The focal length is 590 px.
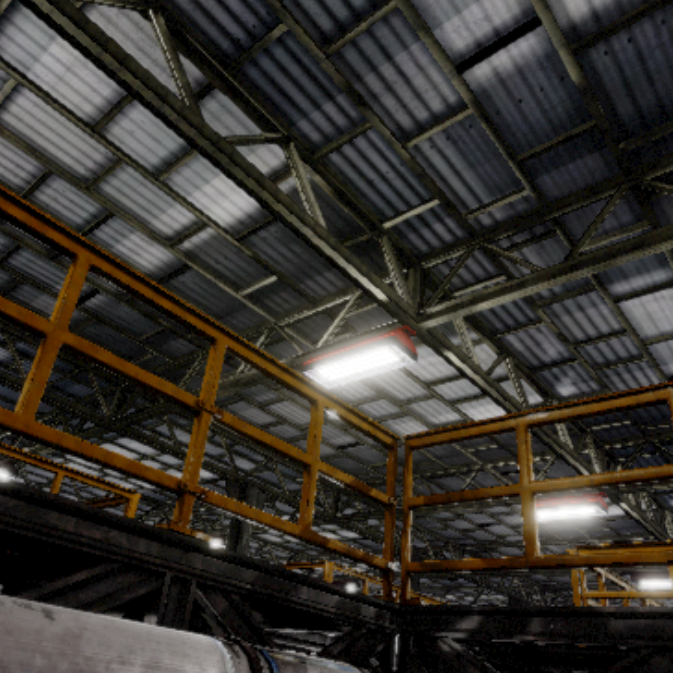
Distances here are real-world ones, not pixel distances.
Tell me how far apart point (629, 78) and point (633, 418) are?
26.4ft

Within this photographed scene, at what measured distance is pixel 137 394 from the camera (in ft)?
40.8

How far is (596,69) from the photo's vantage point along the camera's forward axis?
610 centimetres

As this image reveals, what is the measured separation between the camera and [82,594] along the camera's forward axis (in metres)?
2.58

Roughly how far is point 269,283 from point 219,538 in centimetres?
1319

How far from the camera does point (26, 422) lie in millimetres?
2631

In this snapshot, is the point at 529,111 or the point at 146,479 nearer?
the point at 146,479

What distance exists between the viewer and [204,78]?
6.44m

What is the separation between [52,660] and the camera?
1.88 metres

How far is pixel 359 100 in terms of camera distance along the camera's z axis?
647 centimetres

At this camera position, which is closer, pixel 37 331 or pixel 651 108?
pixel 37 331

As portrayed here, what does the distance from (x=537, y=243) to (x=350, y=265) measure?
2.75 meters

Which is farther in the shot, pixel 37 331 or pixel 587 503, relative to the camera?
pixel 587 503

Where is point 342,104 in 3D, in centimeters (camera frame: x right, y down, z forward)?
(5, -254, 660)

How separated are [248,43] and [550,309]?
6.02 meters

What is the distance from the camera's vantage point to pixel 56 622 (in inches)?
78.6

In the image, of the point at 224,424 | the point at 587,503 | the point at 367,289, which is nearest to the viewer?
the point at 224,424

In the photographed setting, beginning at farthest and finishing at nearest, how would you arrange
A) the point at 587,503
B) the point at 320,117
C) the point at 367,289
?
the point at 587,503 > the point at 367,289 > the point at 320,117

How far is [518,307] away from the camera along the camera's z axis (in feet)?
31.3

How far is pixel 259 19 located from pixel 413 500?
187 inches

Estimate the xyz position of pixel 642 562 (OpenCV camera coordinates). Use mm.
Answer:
(1776, 1330, 3541)

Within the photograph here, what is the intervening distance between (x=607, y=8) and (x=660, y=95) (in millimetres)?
1207

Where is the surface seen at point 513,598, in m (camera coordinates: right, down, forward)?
(7.24, 10.88, 24.70)
